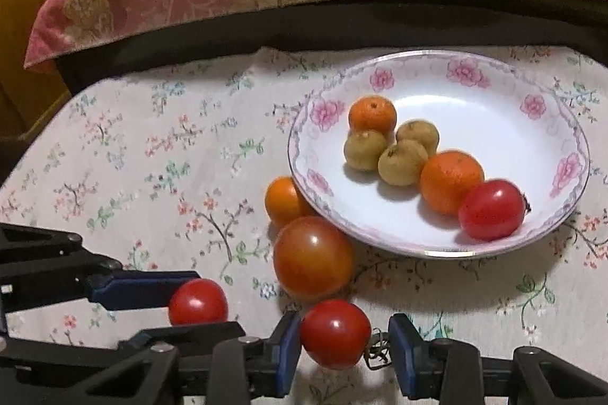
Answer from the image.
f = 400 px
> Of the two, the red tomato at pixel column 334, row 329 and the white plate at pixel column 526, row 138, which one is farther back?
white plate
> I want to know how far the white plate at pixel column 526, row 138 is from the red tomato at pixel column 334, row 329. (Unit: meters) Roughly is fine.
0.19
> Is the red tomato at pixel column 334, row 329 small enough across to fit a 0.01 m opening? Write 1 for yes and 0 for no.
0
